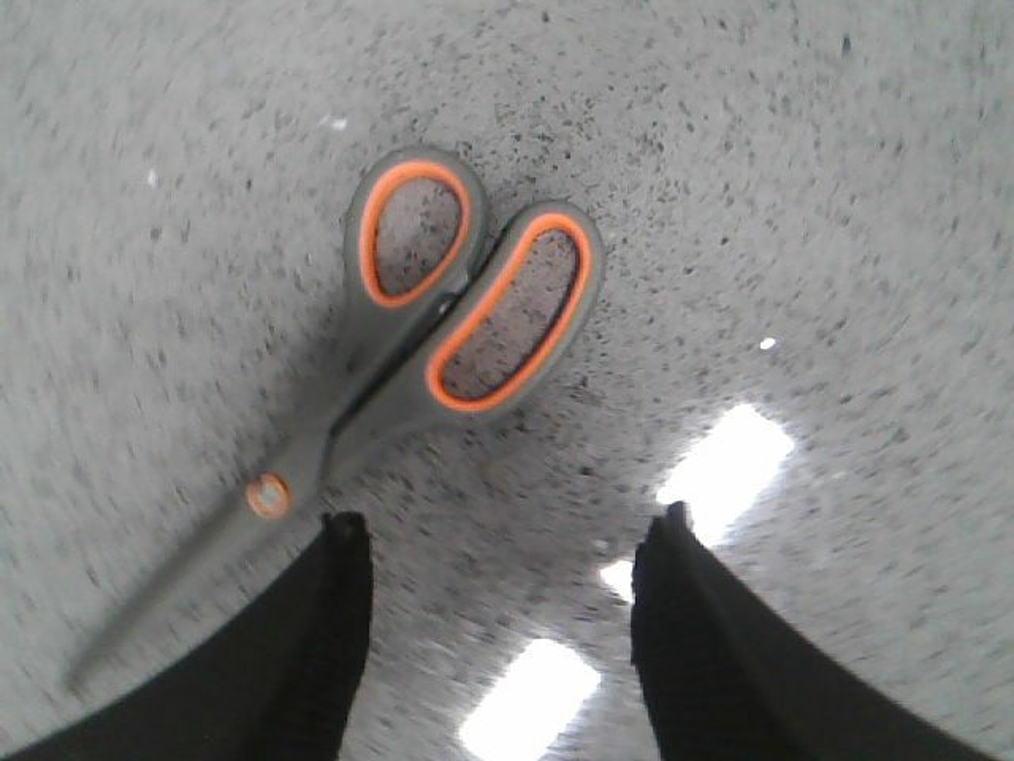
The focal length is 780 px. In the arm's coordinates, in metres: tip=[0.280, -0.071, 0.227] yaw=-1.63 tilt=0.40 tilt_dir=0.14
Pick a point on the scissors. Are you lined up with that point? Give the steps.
Scissors: pixel (382, 389)
Where the gripper would land: (527, 474)
Error right in the image ≈ -0.044 m
Error up in the image ≈ 0.024 m
Image right, in the arm's axes = (cos(yaw), sin(yaw)) = (cos(-1.63), sin(-1.63)) = (-0.059, -0.998)
Image up, in the arm's axes = (-sin(yaw), cos(yaw)) = (0.998, -0.059)
Move = error right × image right + error up × image up = -0.044 × (-0.059, -0.998) + 0.024 × (0.998, -0.059) = (0.027, 0.042) m
Target = tip + move = (0.280, -0.071) + (0.027, 0.042) = (0.307, -0.029) m
Length of the move = √(0.027² + 0.042²) = 0.050 m
Lined up (within 0.02 m)? 0.050 ≥ 0.02, so no
